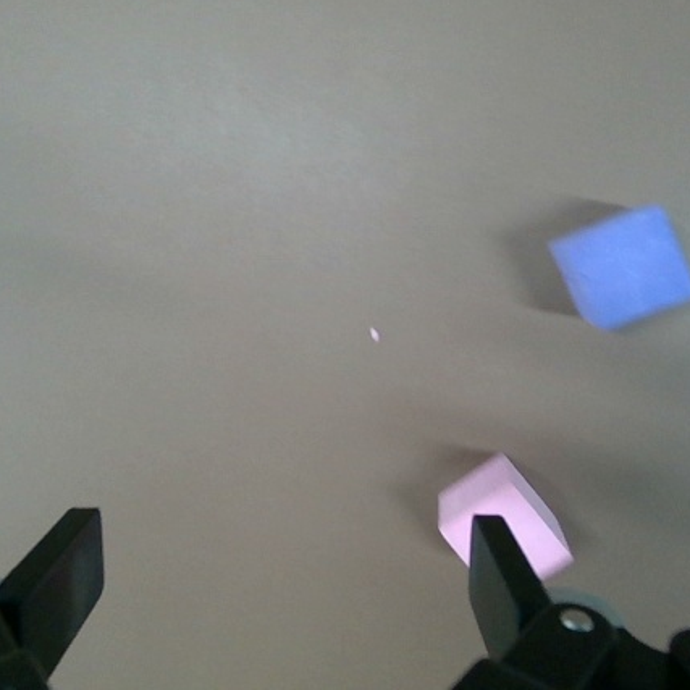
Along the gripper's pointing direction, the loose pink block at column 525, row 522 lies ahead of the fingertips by 23.6 centimeters.
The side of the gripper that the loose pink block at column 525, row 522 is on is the right.
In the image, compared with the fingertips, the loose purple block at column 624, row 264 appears higher.
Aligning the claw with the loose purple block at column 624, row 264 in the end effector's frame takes 19.0 centimeters to the right and 7.0 centimeters up.
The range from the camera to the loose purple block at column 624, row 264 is 37.7 centimeters.
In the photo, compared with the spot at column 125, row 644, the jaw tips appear higher.
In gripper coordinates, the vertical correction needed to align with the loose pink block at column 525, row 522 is 9.8 centimeters down.
